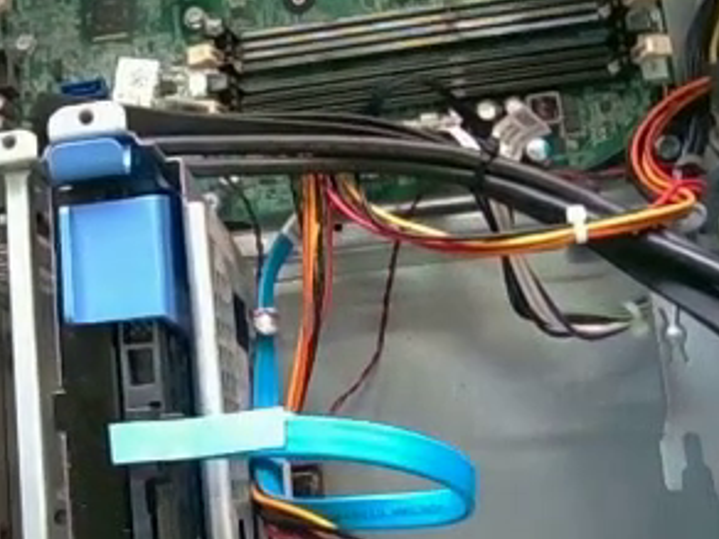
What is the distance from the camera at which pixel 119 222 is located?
204 mm

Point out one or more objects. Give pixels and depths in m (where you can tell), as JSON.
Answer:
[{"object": "light blue cable", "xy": [375, 439]}, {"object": "black cables", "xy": [535, 200]}, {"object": "disk", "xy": [144, 471], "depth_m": 0.196}]

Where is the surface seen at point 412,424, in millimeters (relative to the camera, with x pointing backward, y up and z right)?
(-350, -55, 18)

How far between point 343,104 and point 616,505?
167mm

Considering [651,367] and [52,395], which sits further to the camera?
[651,367]

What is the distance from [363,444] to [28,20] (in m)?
0.26

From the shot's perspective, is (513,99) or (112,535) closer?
(112,535)

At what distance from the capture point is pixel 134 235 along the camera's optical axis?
7.99 inches

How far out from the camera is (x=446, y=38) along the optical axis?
35.4cm

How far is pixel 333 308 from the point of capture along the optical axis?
359 mm

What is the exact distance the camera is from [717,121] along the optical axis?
338mm

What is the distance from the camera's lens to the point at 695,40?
1.137 ft

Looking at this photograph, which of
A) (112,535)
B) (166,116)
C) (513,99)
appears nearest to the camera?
(112,535)

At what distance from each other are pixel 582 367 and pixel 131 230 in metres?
0.20

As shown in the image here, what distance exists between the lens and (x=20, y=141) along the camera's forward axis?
20.7cm

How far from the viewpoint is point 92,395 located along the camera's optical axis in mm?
200

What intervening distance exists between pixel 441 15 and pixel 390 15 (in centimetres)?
1.8

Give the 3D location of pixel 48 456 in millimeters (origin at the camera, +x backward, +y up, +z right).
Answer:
(-198, -40, -66)
